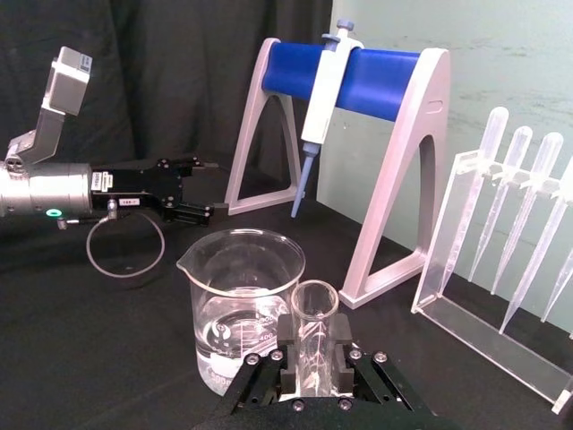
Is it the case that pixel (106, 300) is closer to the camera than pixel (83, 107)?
Yes.
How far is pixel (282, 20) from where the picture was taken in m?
0.817
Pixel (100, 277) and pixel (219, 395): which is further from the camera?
pixel (100, 277)
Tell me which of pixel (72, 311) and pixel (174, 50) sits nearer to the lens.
pixel (72, 311)
